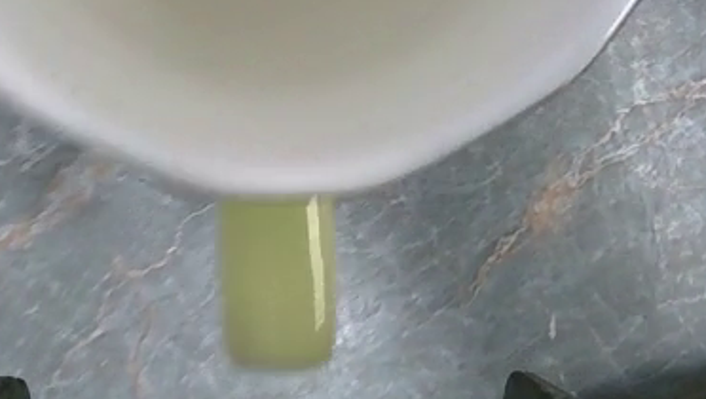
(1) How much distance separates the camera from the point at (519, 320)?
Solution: 23.3 cm.
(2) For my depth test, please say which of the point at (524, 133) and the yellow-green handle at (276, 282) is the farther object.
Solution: The point at (524, 133).
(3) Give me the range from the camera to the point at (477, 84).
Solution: 9.0 cm.
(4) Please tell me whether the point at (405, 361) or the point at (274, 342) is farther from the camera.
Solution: The point at (405, 361).
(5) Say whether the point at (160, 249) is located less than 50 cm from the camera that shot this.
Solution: Yes.
